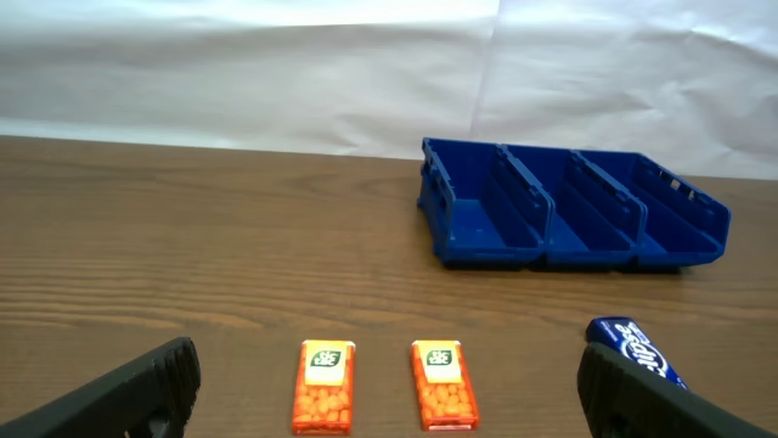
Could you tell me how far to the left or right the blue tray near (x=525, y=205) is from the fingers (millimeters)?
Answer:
right 131 mm
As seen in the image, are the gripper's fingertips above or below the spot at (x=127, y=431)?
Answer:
above
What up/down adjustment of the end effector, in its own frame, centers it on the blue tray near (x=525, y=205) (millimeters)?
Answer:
down 95 mm
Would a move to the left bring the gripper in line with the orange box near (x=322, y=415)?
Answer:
yes
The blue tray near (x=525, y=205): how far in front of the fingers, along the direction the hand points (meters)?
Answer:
approx. 0.311 m
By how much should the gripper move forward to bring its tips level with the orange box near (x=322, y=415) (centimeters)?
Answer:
approx. 9.0 cm
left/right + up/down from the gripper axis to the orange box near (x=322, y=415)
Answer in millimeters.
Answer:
left 42 mm, down 142 mm
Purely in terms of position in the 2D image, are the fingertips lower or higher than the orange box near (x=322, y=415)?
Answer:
higher
